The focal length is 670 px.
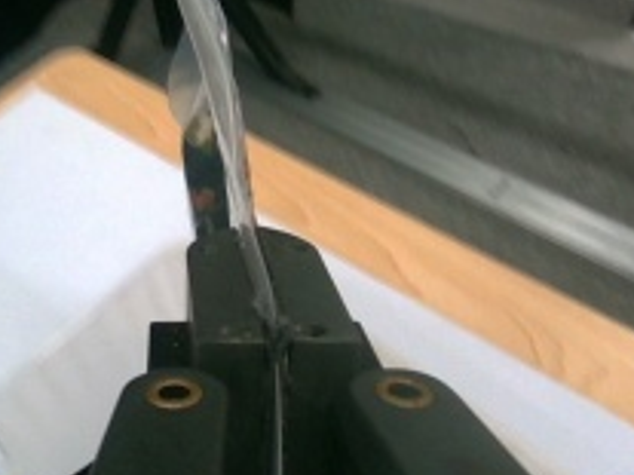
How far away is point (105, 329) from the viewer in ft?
0.898

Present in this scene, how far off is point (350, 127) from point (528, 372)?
42.92 inches

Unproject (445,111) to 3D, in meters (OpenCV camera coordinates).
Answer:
(0.252, -0.255, 1.434)

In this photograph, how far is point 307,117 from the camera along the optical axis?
142.8 cm

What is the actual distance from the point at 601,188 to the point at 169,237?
107.5 centimetres

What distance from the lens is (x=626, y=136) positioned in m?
1.380

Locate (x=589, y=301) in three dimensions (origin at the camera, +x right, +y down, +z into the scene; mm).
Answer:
(422, 103, 1154)

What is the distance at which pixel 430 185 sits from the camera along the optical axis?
130.8cm

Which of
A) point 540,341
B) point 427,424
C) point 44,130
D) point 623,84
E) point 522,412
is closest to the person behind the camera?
point 427,424

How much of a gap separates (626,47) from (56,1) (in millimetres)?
1259

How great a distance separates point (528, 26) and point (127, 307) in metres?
1.508

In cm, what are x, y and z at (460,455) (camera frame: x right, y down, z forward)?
(1.3, 2.0, 6.4)

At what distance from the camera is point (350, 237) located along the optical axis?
427 mm

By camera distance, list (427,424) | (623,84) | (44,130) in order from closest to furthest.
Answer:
(427,424), (44,130), (623,84)

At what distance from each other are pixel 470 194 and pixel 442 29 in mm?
498

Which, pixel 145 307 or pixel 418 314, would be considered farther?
pixel 418 314

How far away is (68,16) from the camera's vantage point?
1.544m

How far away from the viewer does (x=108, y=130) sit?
465 millimetres

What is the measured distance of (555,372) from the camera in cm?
37.2

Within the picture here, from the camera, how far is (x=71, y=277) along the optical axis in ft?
1.258

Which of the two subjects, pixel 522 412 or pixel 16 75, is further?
pixel 16 75

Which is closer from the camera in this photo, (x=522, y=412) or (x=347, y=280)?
(x=522, y=412)

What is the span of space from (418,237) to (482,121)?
104.6 centimetres
